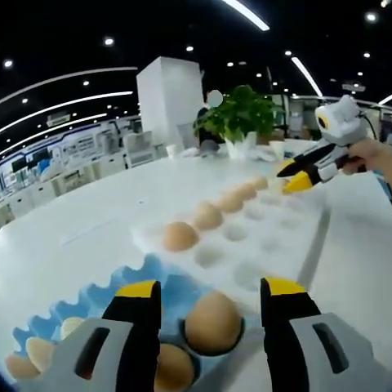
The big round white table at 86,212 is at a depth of 43.2 centimetres.
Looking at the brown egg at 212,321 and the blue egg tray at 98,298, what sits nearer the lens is the brown egg.
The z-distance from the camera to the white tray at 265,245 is 18.2 centimetres.
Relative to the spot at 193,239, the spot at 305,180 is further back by 3.1 centimetres.
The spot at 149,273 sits 17.9 centimetres from the camera.
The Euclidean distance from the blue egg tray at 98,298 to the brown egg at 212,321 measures 12.5 centimetres.
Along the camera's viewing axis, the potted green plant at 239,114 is 59.1 centimetres out.
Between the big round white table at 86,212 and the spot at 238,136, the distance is 59.9 centimetres.
